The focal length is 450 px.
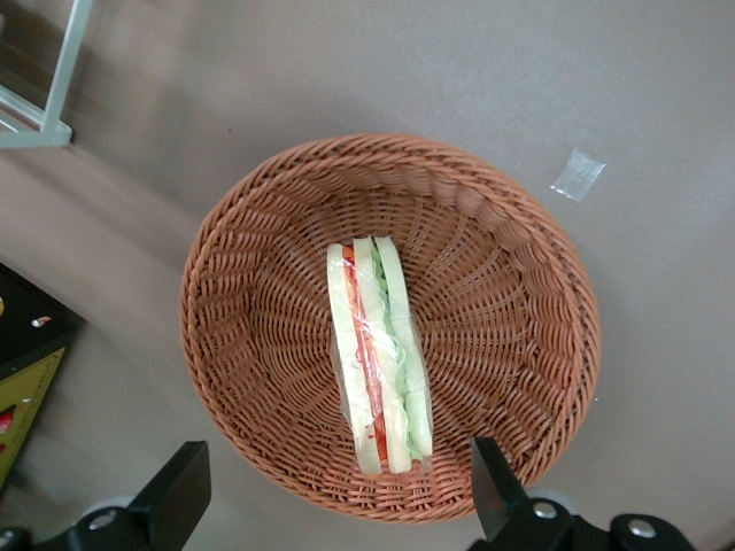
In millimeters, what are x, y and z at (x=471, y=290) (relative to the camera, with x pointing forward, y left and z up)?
(332, -75, -7)

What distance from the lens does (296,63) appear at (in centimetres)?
31.6

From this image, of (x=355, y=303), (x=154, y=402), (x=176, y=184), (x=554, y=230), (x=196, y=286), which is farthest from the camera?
(x=154, y=402)

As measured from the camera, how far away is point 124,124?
0.350 meters

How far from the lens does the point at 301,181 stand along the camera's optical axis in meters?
0.298

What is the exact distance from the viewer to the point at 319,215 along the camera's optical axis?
1.104 feet

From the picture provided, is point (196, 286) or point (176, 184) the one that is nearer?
point (196, 286)

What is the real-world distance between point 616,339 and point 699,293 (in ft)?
0.212

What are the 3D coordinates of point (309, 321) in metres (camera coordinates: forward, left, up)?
(0.361, 0.050, -0.032)

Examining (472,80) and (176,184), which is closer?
(472,80)

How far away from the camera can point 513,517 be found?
0.337 ft

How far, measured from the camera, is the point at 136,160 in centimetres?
35.8

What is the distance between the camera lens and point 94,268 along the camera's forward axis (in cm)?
39.7

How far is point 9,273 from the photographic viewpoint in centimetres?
40.9

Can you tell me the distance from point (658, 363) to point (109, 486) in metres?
0.546

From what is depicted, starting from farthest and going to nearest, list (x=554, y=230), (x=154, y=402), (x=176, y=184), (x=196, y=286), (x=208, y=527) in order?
1. (x=208, y=527)
2. (x=154, y=402)
3. (x=176, y=184)
4. (x=196, y=286)
5. (x=554, y=230)

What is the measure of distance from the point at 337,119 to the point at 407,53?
0.215 feet

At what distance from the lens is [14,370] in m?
0.358

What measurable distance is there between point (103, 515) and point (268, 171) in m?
0.223

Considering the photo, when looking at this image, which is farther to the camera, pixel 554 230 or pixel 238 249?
pixel 238 249

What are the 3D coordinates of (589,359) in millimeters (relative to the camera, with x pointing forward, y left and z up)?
(287, -141, -50)

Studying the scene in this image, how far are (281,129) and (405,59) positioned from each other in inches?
4.02

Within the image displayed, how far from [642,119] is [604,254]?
0.303 ft
